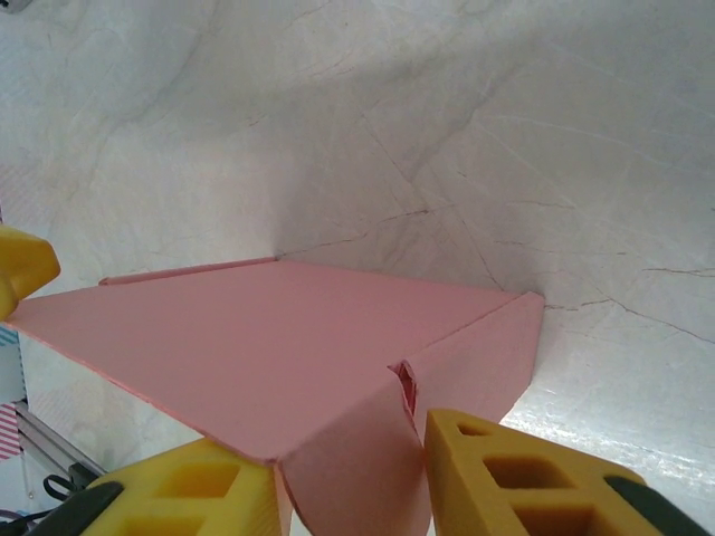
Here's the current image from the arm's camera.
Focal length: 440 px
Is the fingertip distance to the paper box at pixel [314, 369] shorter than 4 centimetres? Yes
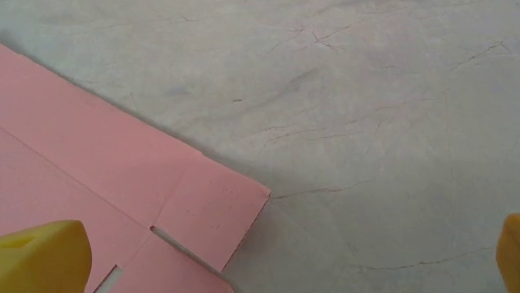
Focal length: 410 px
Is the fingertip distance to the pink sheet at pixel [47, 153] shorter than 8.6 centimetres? No
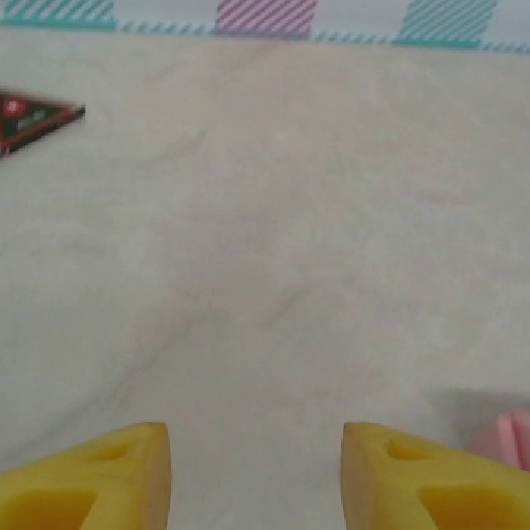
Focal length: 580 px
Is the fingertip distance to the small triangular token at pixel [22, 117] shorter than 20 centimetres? No
